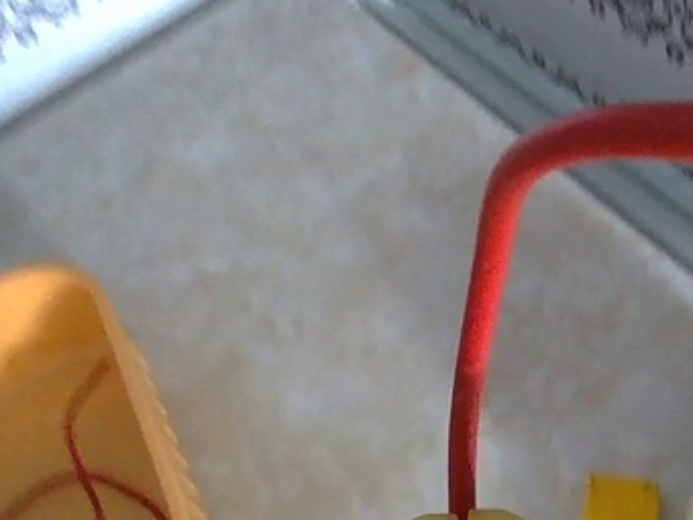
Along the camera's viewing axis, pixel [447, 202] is 44 cm out.
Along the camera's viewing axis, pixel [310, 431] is 39 cm out.
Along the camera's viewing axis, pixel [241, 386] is 42 cm out.
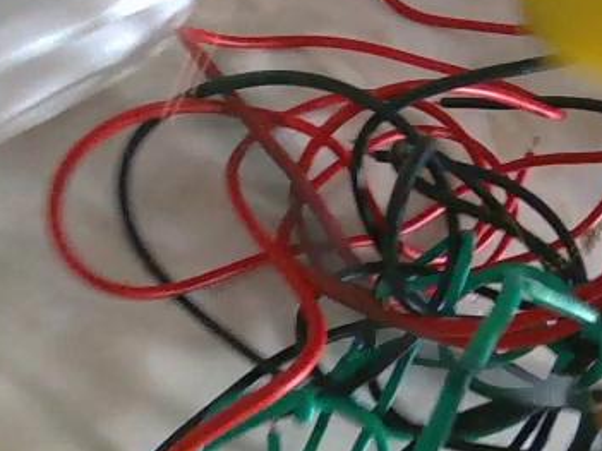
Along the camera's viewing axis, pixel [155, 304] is 16 cm out.
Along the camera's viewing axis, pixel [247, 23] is 20 cm out.
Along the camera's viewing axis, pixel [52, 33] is 11 cm out.
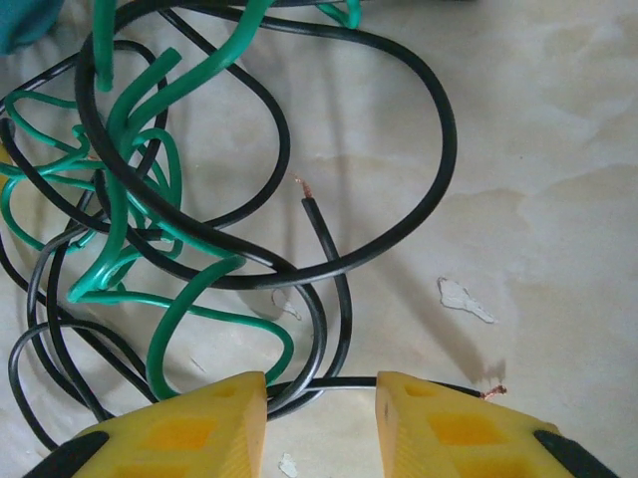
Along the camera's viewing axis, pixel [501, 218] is 10 cm out.
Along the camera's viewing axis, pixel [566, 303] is 9 cm out.
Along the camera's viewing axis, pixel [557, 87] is 9 cm out.
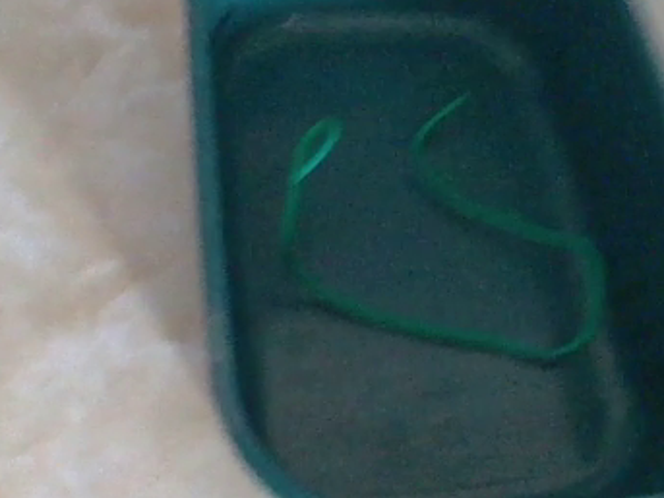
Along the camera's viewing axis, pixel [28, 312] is 27 cm out.
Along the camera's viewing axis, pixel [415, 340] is 28 cm out.
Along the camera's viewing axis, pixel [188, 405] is 26 cm out.
